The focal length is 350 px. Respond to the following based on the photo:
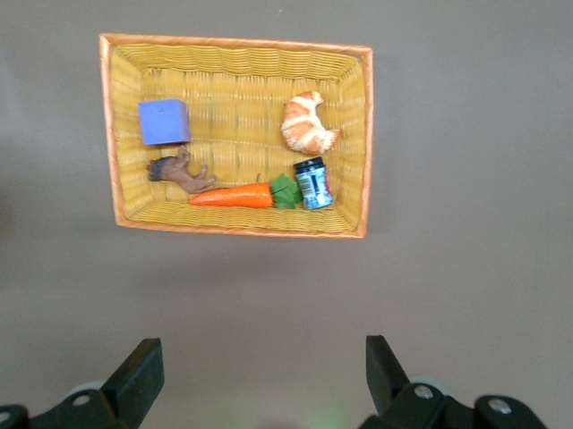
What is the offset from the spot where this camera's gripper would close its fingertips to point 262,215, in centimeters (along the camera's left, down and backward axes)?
(3.1, -6.0, -40.3)

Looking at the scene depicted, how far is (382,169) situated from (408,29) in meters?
0.225

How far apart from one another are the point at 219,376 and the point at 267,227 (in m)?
0.314

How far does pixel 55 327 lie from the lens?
24.73 inches

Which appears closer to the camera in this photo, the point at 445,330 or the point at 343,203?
the point at 343,203

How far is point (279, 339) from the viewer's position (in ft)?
2.074

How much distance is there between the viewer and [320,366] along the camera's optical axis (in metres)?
0.642

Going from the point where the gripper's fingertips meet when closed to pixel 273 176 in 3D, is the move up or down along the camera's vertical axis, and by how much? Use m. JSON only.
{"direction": "up", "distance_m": 0.126}

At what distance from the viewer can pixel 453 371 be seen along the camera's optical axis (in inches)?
25.41

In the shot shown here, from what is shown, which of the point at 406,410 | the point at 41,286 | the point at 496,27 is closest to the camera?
the point at 406,410

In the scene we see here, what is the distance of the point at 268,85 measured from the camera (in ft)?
1.835

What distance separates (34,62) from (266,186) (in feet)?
1.401

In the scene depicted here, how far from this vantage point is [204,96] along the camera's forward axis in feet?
1.840

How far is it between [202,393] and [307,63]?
2.008 ft

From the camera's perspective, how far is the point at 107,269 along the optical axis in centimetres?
61.1

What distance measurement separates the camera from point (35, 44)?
55.2cm

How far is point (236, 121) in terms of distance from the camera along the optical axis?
1.869 ft

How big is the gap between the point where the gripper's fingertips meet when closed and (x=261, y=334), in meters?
0.494

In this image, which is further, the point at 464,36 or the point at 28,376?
the point at 28,376

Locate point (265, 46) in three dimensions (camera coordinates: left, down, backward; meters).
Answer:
(0.033, -0.243, -0.492)

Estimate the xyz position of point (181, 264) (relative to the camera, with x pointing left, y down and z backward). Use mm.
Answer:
(189, 85, -609)

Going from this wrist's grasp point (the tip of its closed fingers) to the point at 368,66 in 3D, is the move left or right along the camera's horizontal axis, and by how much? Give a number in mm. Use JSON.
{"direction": "right", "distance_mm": 126}

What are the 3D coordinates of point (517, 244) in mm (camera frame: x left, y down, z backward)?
(-404, 50, -605)

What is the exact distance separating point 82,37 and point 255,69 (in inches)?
11.20

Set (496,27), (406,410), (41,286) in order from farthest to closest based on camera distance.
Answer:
(41,286) > (496,27) > (406,410)

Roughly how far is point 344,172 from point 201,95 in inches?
10.41

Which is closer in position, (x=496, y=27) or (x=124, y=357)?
(x=496, y=27)
